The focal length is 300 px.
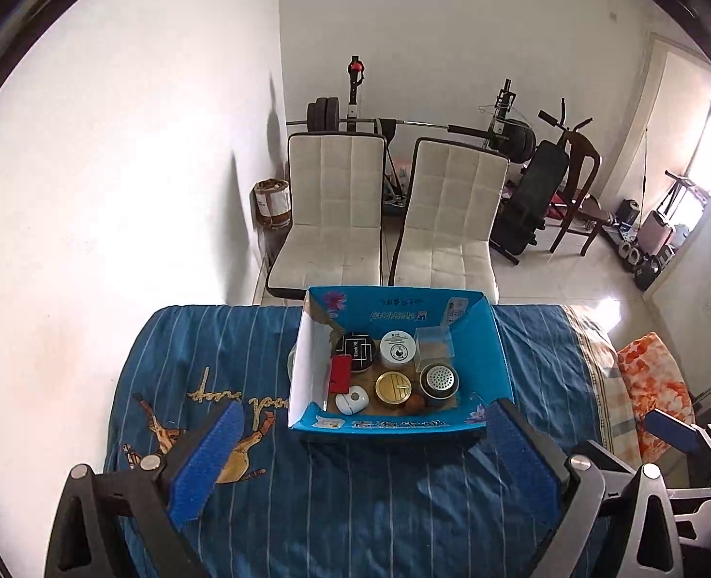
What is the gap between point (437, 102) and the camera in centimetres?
158.7

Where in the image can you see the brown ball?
(416, 404)

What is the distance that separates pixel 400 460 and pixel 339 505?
122 mm

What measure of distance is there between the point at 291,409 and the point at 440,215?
101.4 centimetres

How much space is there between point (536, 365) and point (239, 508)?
60.9cm

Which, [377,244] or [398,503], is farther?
[377,244]

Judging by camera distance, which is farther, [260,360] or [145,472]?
[260,360]

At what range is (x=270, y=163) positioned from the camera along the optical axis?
5.138 ft

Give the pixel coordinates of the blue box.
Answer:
(395, 422)

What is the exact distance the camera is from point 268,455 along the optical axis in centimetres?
40.9

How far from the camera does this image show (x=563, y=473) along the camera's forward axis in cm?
5.7

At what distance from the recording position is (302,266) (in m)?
1.093

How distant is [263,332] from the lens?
0.555 m

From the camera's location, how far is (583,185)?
4.618ft

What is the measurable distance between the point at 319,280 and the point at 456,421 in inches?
28.80

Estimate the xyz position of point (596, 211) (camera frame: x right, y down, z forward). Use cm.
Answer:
(164.7, -57.6, 147.8)

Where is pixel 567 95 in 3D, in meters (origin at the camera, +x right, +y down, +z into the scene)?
(1.462, -1.413, 1.333)

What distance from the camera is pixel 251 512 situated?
13.38 inches

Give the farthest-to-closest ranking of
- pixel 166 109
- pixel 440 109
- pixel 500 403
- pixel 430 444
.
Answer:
pixel 440 109 > pixel 166 109 > pixel 430 444 > pixel 500 403
